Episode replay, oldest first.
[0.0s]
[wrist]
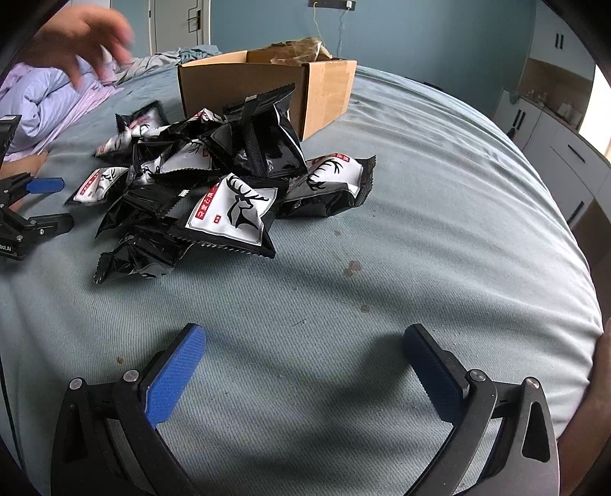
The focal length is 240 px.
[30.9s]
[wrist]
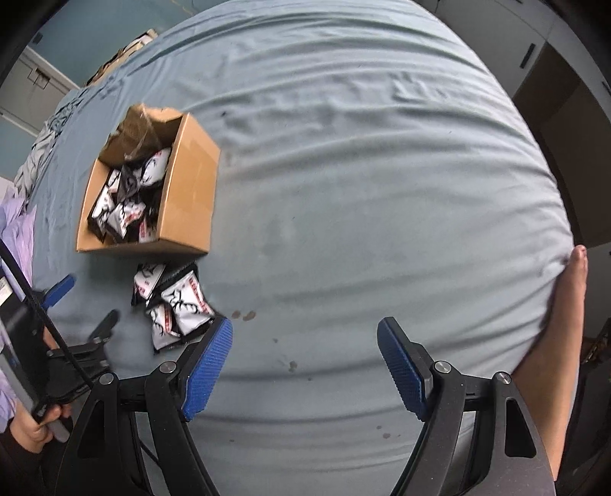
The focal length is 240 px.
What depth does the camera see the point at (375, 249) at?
8.0 inches or so.
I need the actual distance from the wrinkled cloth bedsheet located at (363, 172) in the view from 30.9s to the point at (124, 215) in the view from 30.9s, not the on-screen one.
I'd say 10.2 inches.
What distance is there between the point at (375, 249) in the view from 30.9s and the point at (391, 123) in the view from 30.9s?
It's about 5.6 inches.
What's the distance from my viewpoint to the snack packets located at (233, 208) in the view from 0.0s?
I'd estimate 5.0 inches.
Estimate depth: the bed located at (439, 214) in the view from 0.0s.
The camera is 6.4 inches from the bed located at (439, 214) in the view from 0.0s.
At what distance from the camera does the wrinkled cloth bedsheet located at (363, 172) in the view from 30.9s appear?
I'd estimate 8.4 inches.
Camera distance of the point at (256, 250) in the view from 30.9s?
That's 8.8 inches.
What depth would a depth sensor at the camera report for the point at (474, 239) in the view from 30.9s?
Estimated at 7.3 inches.
